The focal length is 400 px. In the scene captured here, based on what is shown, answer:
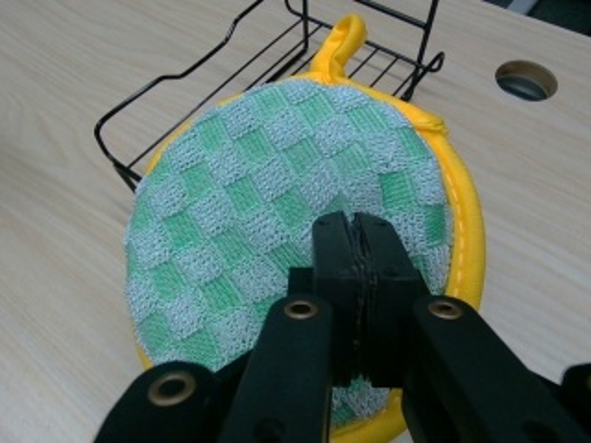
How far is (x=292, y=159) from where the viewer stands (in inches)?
5.07

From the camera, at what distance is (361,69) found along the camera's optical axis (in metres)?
0.342

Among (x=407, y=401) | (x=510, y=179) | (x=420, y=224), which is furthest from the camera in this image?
(x=510, y=179)

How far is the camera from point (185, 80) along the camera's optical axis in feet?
1.149

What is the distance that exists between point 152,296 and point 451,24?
367 mm

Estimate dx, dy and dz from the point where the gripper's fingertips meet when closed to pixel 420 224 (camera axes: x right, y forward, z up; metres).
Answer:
(0.022, 0.002, 0.006)

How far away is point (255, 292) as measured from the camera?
0.389 feet

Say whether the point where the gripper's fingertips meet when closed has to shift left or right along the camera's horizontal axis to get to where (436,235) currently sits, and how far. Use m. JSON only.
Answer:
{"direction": "right", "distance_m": 0.027}

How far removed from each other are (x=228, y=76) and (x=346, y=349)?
317 mm

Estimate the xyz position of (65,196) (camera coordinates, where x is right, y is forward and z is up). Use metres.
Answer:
(-0.166, 0.296, 0.018)

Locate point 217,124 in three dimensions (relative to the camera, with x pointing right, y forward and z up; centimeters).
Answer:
(-2.8, 14.5, 3.5)

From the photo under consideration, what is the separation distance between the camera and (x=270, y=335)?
6.5 cm

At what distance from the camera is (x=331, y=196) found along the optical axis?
0.120m

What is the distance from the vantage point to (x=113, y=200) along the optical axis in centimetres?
29.1

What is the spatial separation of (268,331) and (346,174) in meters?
0.067

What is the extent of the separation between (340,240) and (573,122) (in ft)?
0.993

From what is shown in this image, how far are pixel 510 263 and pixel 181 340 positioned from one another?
0.689 ft

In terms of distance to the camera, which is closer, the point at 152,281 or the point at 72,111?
the point at 152,281

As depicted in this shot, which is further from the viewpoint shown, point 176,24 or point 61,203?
point 176,24

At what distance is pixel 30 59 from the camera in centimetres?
37.9

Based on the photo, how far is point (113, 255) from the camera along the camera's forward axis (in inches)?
10.59

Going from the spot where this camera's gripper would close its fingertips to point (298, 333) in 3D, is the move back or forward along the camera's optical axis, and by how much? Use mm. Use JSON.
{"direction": "back", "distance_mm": 46}

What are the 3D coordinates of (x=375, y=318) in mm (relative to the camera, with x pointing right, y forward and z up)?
(15, 76, -19)

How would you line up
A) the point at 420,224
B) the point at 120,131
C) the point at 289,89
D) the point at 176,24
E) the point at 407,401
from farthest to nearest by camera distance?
the point at 176,24 → the point at 120,131 → the point at 289,89 → the point at 420,224 → the point at 407,401

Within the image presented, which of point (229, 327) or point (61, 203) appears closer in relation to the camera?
point (229, 327)

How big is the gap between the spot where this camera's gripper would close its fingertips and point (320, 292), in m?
0.035
